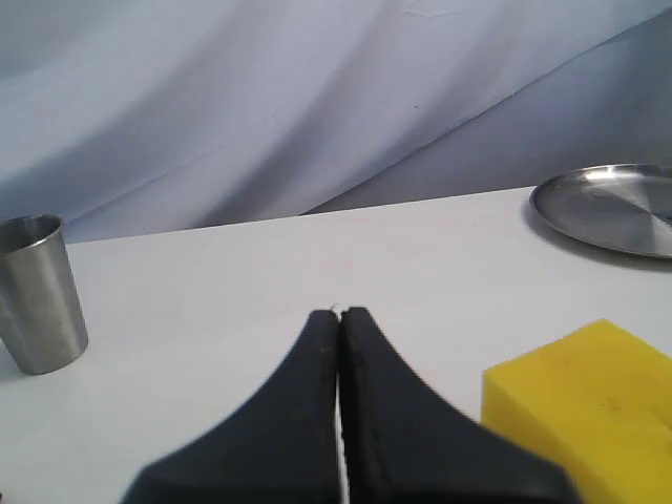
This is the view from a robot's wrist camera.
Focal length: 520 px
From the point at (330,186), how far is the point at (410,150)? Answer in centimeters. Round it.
15 cm
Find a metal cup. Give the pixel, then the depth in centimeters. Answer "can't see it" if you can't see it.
(41,293), 42 cm
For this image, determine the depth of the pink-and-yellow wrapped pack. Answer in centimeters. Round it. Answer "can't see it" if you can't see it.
can't see it
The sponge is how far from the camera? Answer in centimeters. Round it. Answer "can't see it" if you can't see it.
23 cm
